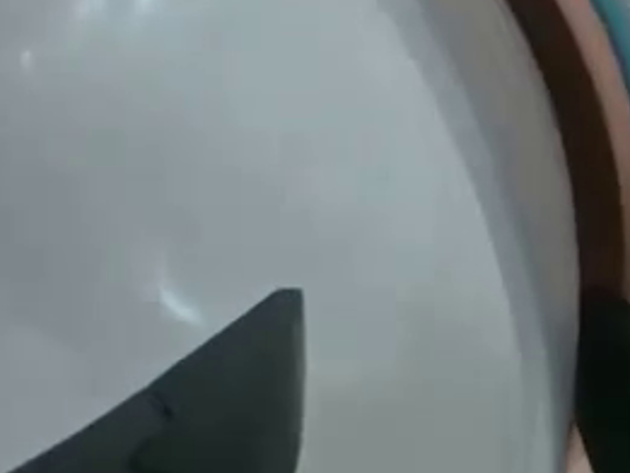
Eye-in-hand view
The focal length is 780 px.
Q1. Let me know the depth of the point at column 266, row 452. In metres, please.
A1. 0.081 metres.

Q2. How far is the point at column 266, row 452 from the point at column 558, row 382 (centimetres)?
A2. I'd say 3.5 centimetres.

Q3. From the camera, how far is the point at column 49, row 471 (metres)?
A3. Close to 0.062 metres.

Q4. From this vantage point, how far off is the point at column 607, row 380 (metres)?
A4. 0.090 metres.

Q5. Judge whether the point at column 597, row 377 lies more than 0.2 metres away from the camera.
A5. no

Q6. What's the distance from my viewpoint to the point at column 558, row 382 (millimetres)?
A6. Somewhere near 90 millimetres.

